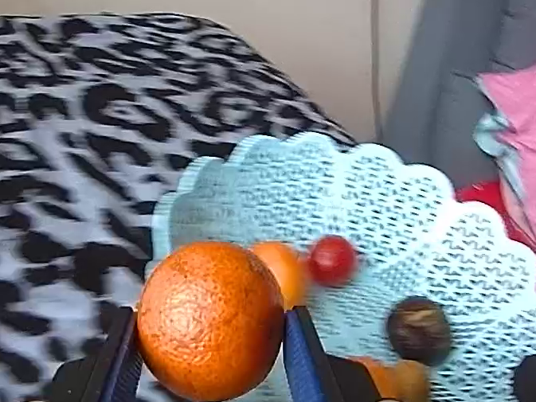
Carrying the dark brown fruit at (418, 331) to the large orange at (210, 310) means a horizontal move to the left in the frame.
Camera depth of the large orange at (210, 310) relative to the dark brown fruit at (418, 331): closer.
